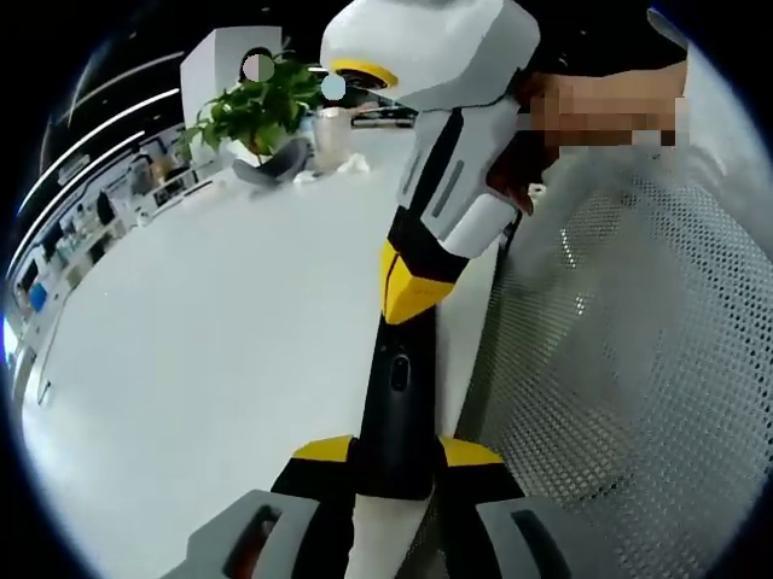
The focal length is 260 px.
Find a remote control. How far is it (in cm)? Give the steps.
Pixel: (396, 387)
Opposite edges: (365, 403), (434, 403)
Size in the image = 434 − 365 = 69 px
Actual size ≈ 3.7 cm
Depth = focal length × actual size ÷ size in the image = 260 × 3.7 ÷ 69 = 13.9 cm
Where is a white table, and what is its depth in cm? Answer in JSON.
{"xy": [216, 337], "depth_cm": 17.7}
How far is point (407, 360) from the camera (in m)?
0.146
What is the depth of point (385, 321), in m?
0.166
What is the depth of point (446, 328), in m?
0.180
